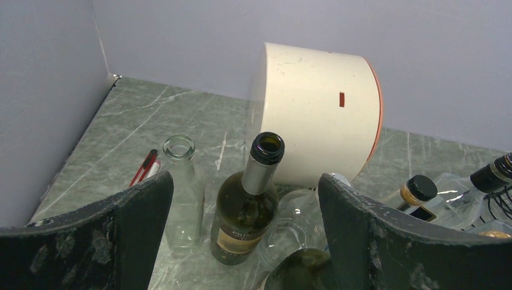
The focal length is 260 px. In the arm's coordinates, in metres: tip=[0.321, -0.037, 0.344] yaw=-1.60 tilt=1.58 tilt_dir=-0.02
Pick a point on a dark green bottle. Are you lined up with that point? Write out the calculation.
Dark green bottle: pixel (247, 199)
Where the gripper would land if lowered straight down: below the picture
Offset right in the picture: about 0.023 m
Offset up in the picture: about 0.053 m
Picture right, in the arm's axes = (cos(yaw), sin(yaw)) = (cos(-1.60), sin(-1.60)) = (-0.029, -1.000)
Picture up, in the arm's axes = (-sin(yaw), cos(yaw)) = (1.000, -0.029)
Move = offset right * picture right + offset up * picture up = 0.023 * (-0.029, -1.000) + 0.053 * (1.000, -0.029) = (0.052, -0.025) m
New position = tip + move = (0.321, -0.037) + (0.052, -0.025) = (0.373, -0.062) m
Length of the move = sqrt(0.052^2 + (-0.025)^2) = 0.058 m
Lined up (within 0.02 m)? 0.058 >= 0.02, so no
